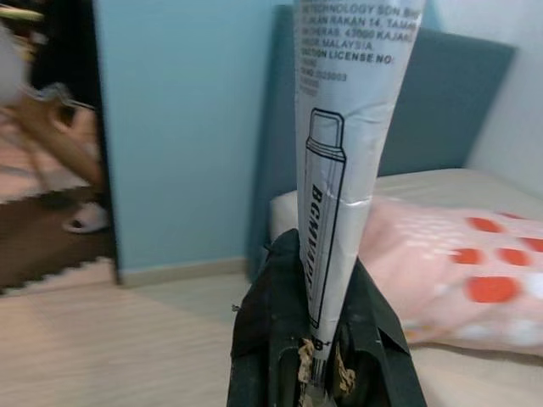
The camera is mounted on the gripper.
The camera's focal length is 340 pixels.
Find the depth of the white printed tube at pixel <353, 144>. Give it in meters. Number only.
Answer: 0.058
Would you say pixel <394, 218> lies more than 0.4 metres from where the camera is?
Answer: Yep
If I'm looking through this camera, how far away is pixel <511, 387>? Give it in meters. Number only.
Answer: 0.494
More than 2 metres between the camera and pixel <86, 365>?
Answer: Nope
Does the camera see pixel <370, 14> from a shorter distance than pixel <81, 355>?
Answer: Yep
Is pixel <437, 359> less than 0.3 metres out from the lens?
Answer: Nope
